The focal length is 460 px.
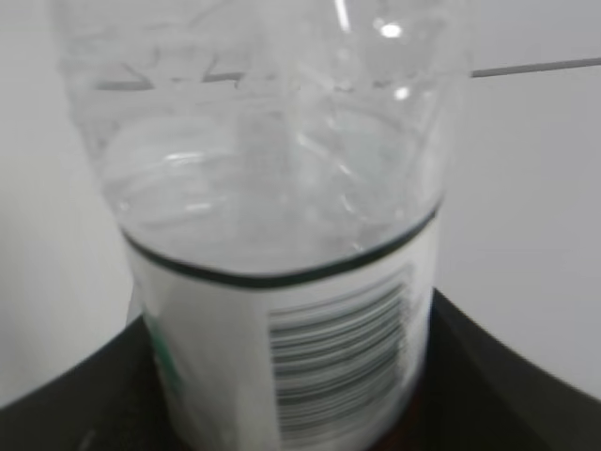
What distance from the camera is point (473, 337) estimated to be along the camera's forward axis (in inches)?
3.41

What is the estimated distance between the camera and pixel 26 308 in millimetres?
234

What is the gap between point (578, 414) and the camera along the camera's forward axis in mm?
63

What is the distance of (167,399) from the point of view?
8.8cm

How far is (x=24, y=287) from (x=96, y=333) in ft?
0.226

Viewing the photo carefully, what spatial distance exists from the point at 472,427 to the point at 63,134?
28.0 centimetres

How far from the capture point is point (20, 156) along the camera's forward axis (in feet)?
0.793

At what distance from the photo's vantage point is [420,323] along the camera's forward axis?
96 millimetres

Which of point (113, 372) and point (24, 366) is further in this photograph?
point (24, 366)

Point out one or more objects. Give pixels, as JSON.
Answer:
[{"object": "bottle", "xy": [283, 264]}]

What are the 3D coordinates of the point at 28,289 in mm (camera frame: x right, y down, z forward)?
(-140, 41, 237)

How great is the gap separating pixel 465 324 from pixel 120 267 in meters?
0.286

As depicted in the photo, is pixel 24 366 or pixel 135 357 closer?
pixel 135 357

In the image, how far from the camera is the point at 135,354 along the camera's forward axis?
0.267ft

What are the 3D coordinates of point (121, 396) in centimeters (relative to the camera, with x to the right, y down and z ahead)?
(-2.7, 2.8, 6.9)

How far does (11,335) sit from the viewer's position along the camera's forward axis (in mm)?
222

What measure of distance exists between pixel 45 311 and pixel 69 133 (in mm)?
108

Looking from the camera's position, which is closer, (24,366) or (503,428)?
(503,428)
